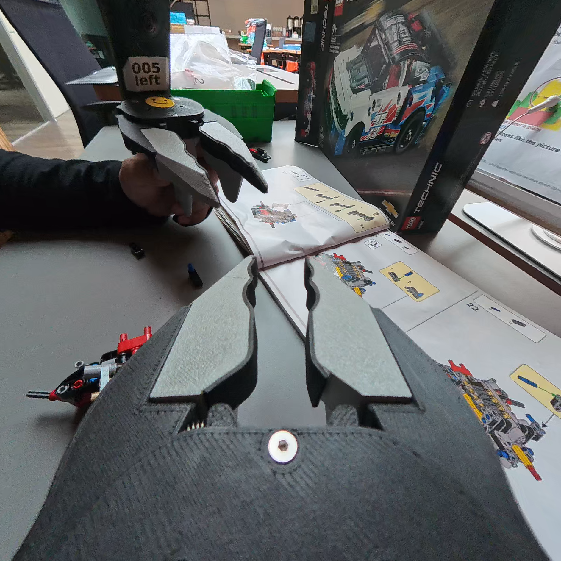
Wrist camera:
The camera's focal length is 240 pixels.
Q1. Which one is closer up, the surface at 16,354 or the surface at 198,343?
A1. the surface at 198,343

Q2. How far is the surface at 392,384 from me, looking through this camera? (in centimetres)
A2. 6.6 cm

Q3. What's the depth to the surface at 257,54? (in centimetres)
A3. 270.7 cm

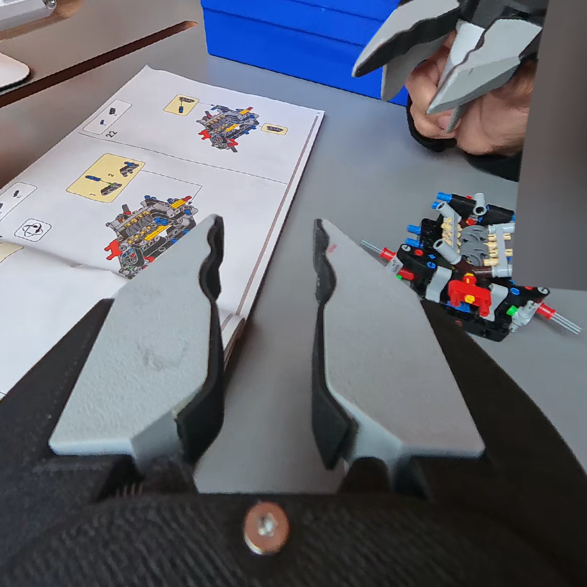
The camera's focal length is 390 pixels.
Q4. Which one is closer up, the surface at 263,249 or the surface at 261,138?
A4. the surface at 263,249

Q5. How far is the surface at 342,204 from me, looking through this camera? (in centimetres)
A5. 29.7 cm

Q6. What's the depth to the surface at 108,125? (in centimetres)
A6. 30.9 cm

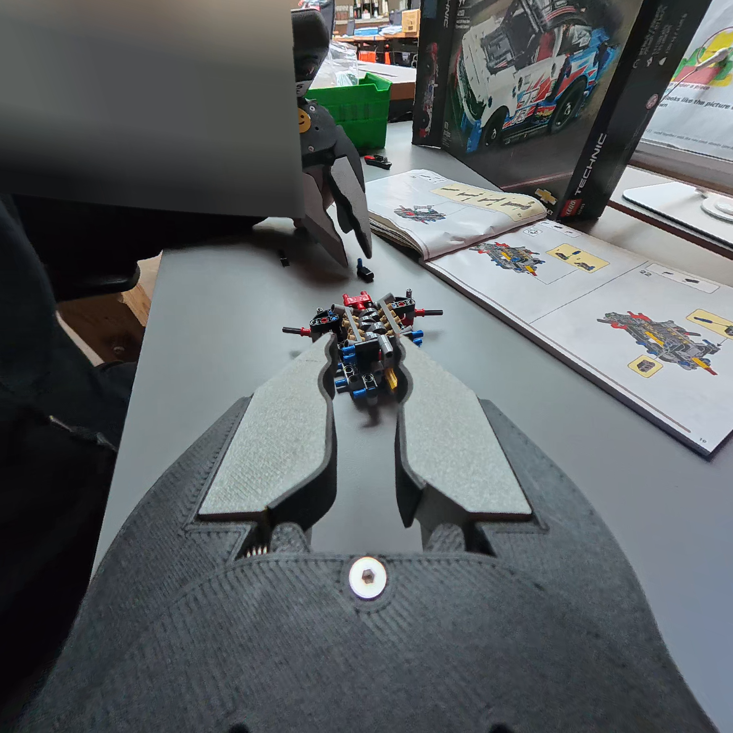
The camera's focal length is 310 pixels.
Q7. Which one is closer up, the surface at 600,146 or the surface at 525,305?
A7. the surface at 525,305

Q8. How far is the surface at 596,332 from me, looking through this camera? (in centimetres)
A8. 24.9 cm

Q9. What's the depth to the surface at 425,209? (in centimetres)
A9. 41.9 cm

